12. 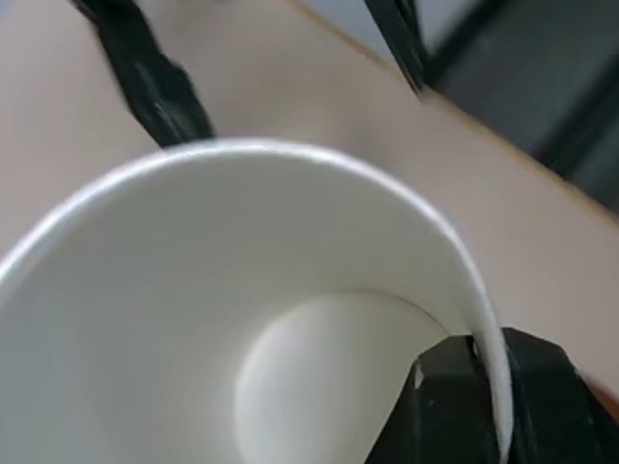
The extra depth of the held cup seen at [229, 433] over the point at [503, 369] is 7 cm.
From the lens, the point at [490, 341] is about 8 cm away.
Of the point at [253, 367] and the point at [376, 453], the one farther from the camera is the point at [253, 367].
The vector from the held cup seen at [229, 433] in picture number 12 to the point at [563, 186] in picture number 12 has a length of 22 cm.
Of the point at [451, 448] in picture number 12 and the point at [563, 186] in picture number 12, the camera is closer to the point at [451, 448] in picture number 12.
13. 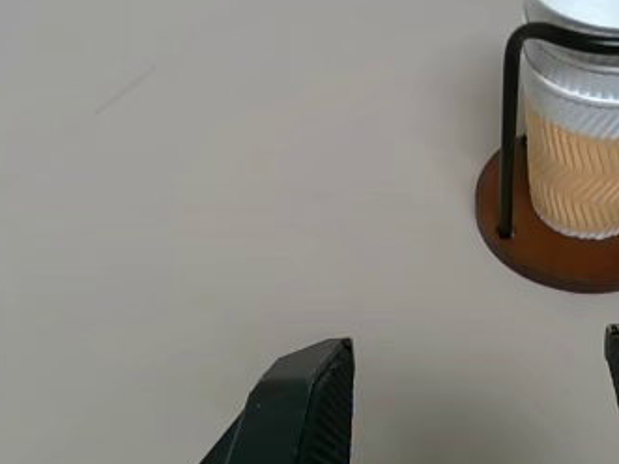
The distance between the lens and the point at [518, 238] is 32 cm.
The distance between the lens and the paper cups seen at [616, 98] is 25 cm.
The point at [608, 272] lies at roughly 30 cm from the camera.
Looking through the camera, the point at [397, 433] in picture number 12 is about 7 cm away.
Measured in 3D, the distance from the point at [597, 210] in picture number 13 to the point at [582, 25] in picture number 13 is 9 cm.
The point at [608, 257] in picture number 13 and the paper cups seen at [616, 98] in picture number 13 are 8 cm apart.
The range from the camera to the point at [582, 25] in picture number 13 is 24 cm.
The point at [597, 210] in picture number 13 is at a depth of 30 cm.
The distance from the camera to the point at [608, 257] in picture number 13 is 30 cm.
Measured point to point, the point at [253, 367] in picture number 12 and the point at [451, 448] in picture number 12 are 8 cm apart.
